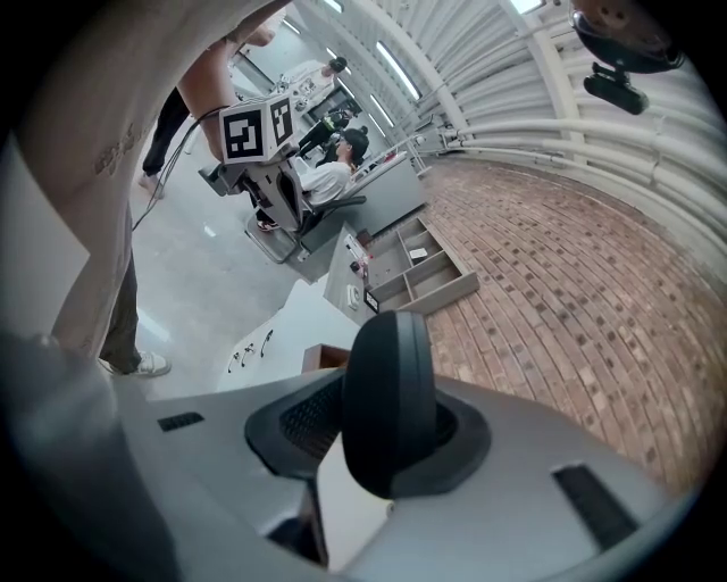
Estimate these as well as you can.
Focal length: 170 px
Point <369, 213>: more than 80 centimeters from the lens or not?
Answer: yes
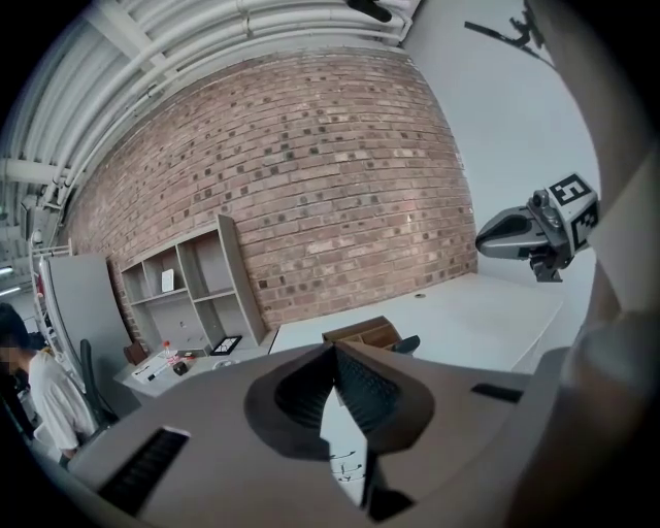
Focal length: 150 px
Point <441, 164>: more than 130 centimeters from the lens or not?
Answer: no
